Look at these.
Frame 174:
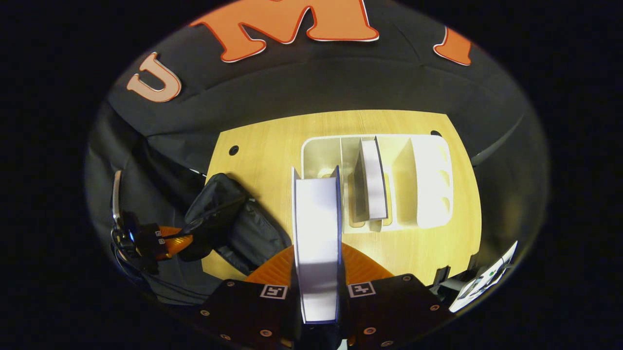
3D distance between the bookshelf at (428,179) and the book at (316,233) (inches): 12
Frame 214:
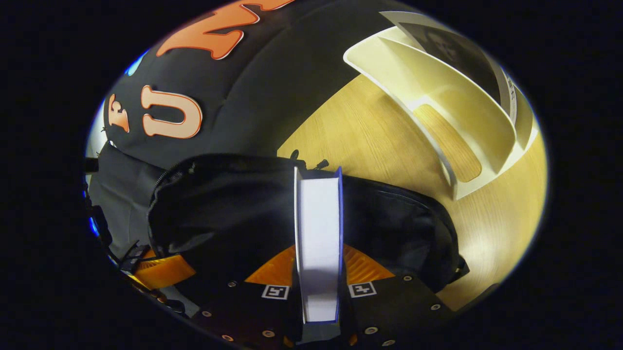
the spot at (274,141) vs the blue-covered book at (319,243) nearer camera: blue-covered book at (319,243)
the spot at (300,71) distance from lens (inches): 14
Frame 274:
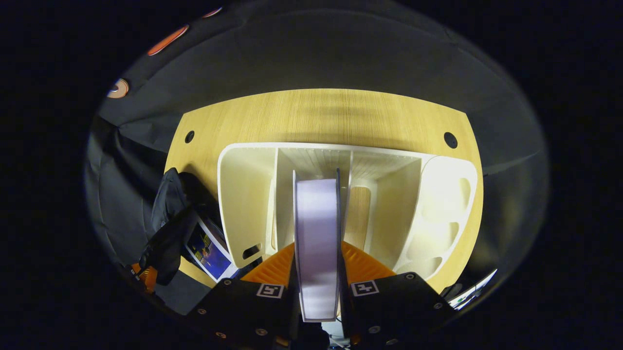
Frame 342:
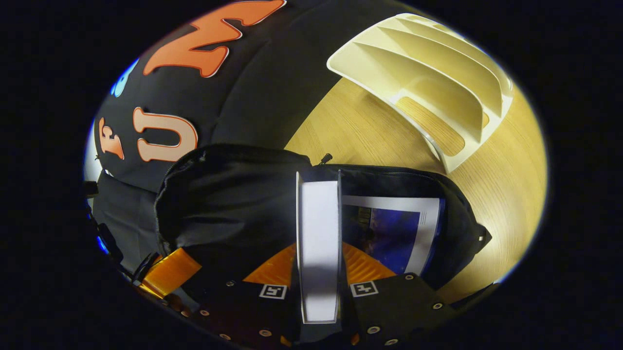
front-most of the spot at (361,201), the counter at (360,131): spot at (361,201)
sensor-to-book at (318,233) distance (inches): 5
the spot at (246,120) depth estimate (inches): 19
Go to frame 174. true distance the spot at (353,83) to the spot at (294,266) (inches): 20
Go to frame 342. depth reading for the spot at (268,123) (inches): 21
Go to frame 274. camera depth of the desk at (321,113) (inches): 14
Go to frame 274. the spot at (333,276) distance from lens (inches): 4
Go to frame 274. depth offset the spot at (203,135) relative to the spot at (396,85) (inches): 6
